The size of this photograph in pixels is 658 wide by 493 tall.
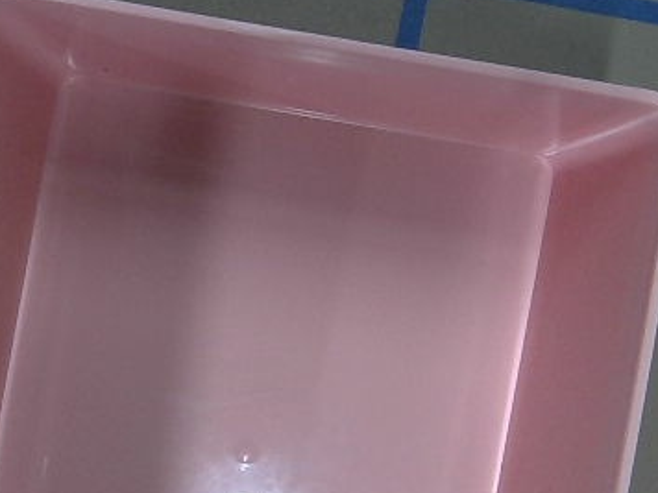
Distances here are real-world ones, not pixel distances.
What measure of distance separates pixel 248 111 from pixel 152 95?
0.142ft

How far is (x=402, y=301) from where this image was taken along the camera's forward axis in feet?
1.243

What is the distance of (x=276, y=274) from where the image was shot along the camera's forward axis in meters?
0.376

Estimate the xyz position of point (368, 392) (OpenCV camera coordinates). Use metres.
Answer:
(0.017, 0.064, 0.378)

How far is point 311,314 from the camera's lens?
0.377 meters

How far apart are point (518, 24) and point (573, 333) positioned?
13.9 centimetres

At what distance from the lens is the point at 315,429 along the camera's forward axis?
377mm

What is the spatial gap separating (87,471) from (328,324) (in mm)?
125

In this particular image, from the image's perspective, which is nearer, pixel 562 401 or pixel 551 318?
pixel 562 401

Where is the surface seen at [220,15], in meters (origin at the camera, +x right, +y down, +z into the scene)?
(-0.048, -0.103, 0.377)

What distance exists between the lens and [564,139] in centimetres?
34.8

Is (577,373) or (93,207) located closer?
(577,373)

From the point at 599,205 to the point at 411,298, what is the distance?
89 millimetres

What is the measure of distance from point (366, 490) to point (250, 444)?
55mm

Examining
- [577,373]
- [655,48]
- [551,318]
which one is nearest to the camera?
[577,373]

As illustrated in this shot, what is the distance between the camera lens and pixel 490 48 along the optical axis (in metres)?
0.383

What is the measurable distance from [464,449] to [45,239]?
0.206 m

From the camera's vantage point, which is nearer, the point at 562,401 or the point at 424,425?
the point at 562,401

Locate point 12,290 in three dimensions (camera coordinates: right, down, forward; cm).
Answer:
(-13.6, 1.9, 35.9)

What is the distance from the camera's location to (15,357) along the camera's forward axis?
37.0 cm

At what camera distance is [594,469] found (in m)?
0.302

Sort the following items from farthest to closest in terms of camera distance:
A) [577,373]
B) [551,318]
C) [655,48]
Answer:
[655,48] → [551,318] → [577,373]

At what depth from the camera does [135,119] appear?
372mm
